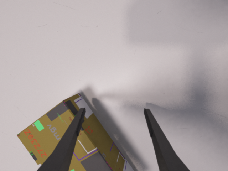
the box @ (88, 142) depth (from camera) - 11.9 cm
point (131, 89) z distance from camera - 13.6 cm
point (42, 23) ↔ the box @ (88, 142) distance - 12.4 cm
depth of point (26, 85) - 16.0 cm
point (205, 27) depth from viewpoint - 11.6 cm
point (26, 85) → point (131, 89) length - 11.8 cm
